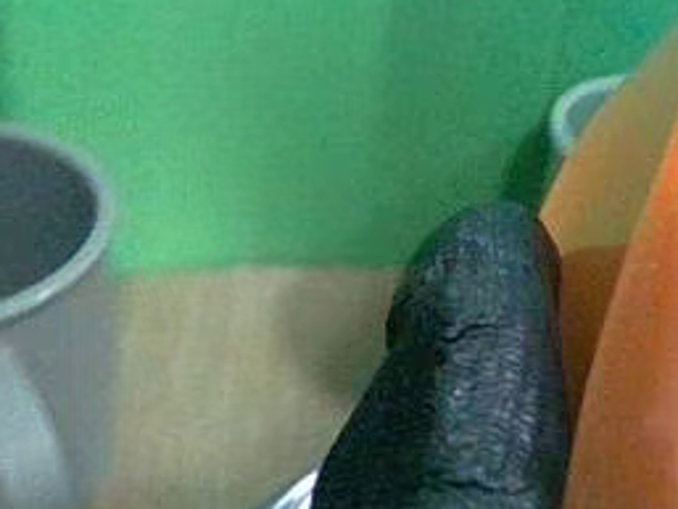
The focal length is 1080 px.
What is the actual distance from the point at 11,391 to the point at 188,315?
0.14 metres

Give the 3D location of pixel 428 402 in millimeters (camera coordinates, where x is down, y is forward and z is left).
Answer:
(9, 65, -5)

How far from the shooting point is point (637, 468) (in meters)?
0.06

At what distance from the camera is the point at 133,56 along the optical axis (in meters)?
0.33

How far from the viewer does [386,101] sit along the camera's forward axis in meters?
0.35

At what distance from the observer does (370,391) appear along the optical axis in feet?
0.23

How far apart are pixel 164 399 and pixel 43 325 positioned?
0.10 meters

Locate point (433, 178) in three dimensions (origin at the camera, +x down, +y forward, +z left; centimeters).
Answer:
(-2.7, 37.4, -3.4)

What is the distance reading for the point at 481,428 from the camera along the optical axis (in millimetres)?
62

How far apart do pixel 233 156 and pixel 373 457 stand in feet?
0.98

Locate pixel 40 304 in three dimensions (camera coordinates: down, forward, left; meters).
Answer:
(0.011, 0.244, 0.063)

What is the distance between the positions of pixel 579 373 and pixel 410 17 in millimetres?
280

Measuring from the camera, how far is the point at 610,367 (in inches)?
2.38

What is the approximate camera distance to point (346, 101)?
1.153 feet

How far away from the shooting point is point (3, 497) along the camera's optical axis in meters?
0.24

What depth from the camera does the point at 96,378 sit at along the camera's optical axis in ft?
0.94

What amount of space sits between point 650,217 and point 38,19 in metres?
0.29
